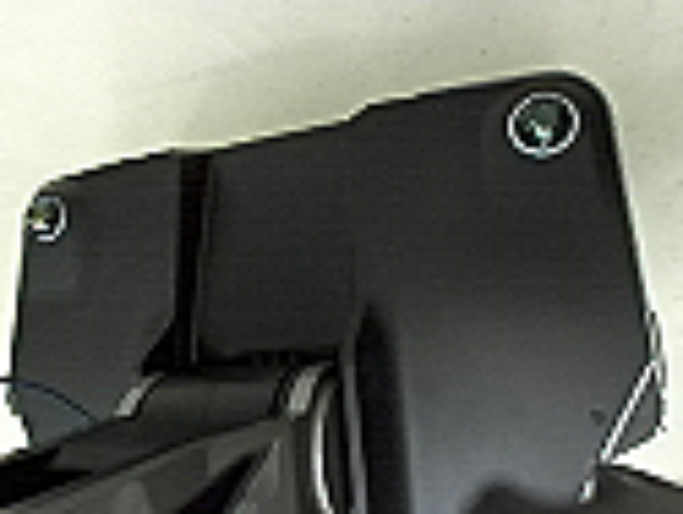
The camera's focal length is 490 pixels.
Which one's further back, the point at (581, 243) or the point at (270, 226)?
point at (270, 226)
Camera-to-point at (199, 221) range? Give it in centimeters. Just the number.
54.9
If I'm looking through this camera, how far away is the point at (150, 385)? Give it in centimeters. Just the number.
41.8
